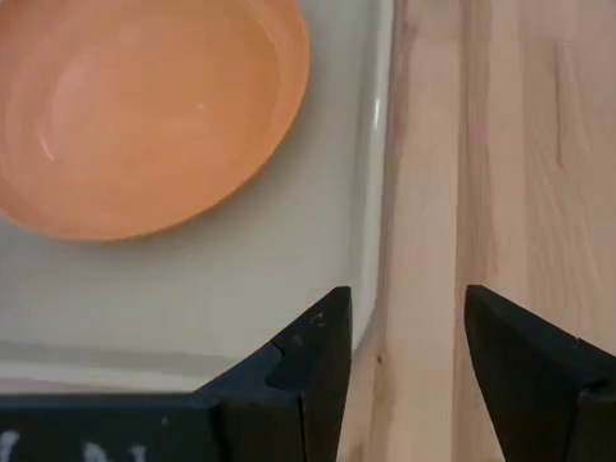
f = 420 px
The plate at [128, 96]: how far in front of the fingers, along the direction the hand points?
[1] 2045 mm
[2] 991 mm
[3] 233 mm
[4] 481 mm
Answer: 3
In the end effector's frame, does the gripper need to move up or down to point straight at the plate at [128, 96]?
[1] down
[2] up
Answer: 2
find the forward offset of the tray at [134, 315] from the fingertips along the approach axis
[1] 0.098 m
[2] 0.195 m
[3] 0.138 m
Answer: 3
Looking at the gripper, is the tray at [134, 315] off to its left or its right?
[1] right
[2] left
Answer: 2
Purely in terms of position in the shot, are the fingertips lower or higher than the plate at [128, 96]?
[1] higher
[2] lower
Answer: 2
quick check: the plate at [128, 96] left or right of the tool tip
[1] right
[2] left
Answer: 2
